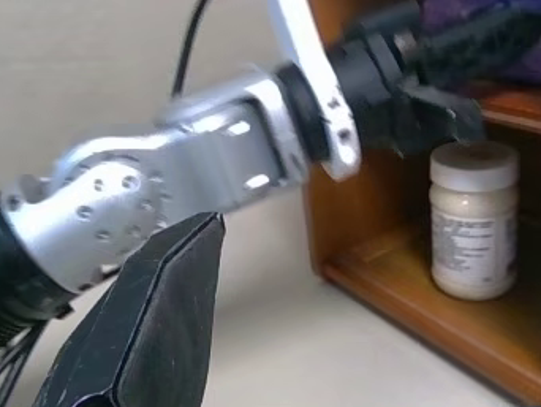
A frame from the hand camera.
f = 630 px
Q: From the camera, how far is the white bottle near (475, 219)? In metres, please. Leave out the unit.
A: 0.395
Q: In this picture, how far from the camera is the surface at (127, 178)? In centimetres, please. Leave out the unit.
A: 24.3
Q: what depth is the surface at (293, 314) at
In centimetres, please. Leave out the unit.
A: 43.3
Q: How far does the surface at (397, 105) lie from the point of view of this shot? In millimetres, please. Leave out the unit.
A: 272
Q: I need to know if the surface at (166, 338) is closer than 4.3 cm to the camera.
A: no
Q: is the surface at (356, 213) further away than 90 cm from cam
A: no
